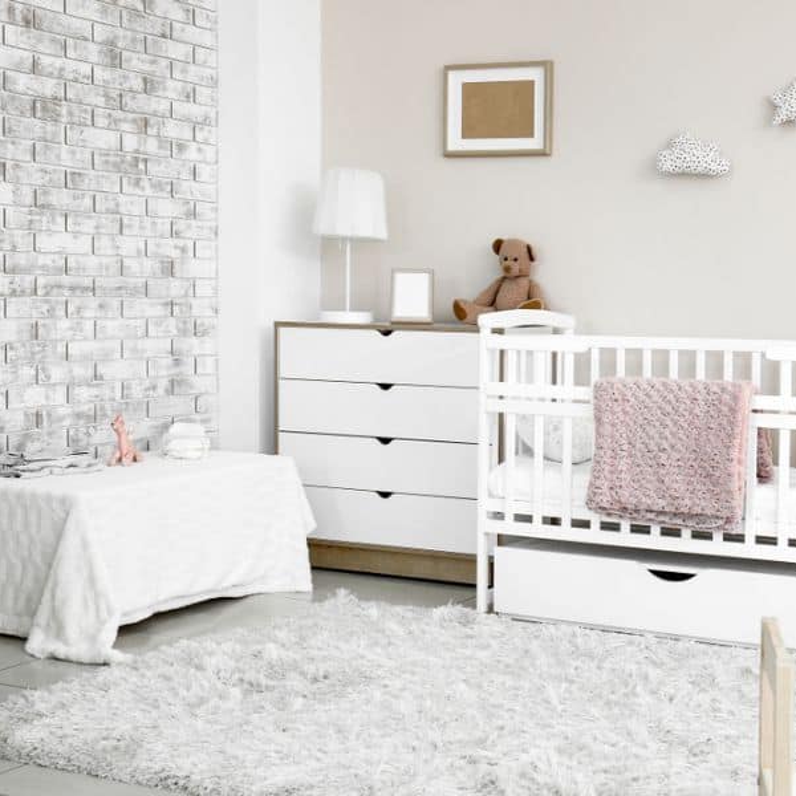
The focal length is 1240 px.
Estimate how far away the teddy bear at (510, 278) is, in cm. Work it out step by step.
Edge pixels: (452, 309), (542, 291)
Real size ≈ 29.9 cm
Size in the image = sqrt((542 - 452)^2 + (309 - 291)^2) = 92 px
Depth = focal length * real size / size in the image = 1240 * 29.9 / 92 = 403.0 cm
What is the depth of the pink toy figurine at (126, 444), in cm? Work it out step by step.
Edge pixels: (114, 417), (132, 464)
Real size ≈ 14.8 cm
Size in the image = sqrt((132 - 114)^2 + (464 - 417)^2) = 50 px
Depth = focal length * real size / size in the image = 1240 * 14.8 / 50 = 367.0 cm
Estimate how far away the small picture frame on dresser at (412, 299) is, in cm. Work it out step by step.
Edge pixels: (412, 269), (412, 323)
Real size ≈ 17.8 cm
Size in the image = 323 - 269 = 54 px
Depth = focal length * real size / size in the image = 1240 * 17.8 / 54 = 408.7 cm
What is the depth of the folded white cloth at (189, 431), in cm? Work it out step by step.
Edge pixels: (166, 431), (206, 429)
Real size ≈ 12.5 cm
Size in the image = sqrt((206 - 166)^2 + (431 - 429)^2) = 40 px
Depth = focal length * real size / size in the image = 1240 * 12.5 / 40 = 387.5 cm
